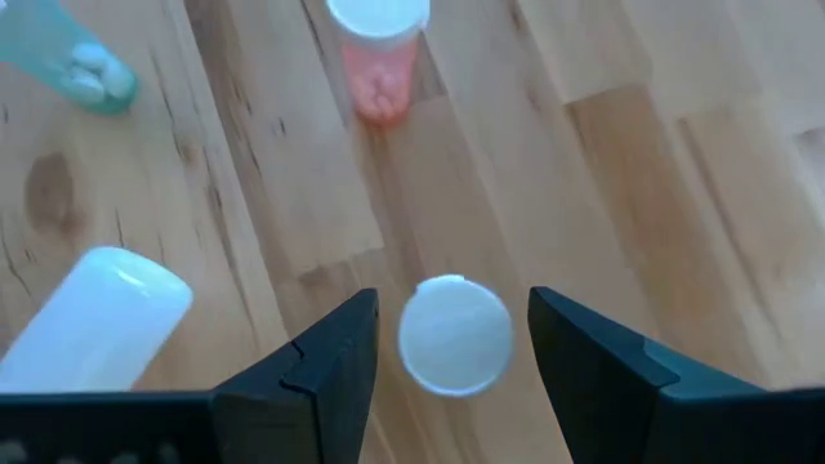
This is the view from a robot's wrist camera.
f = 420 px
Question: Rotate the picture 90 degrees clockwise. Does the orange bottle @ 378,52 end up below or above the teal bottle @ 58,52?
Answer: below

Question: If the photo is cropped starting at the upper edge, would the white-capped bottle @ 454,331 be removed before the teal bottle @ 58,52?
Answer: no

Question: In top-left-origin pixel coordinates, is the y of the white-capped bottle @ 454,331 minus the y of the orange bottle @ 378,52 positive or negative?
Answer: positive

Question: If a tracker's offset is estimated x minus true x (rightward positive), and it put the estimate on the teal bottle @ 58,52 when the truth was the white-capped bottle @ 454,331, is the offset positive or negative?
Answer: negative

